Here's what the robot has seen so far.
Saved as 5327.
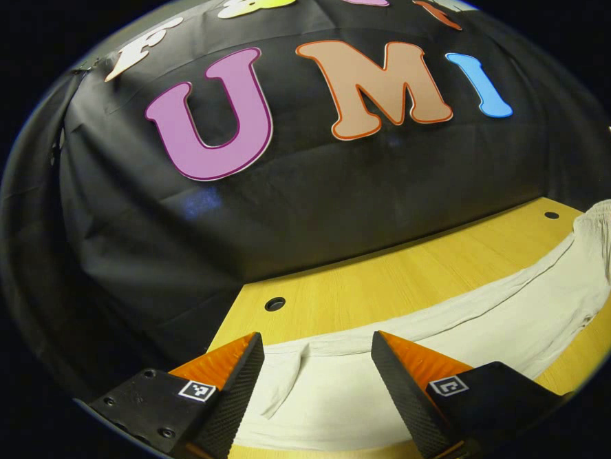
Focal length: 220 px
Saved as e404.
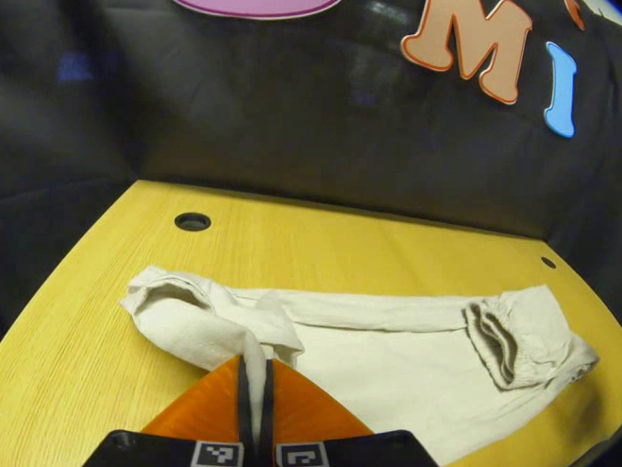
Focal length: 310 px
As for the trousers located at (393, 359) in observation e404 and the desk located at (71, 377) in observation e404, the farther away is the trousers.
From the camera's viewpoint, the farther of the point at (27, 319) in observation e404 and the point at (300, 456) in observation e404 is the point at (27, 319) in observation e404.
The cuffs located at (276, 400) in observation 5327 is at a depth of two hundred twenty-four millimetres.
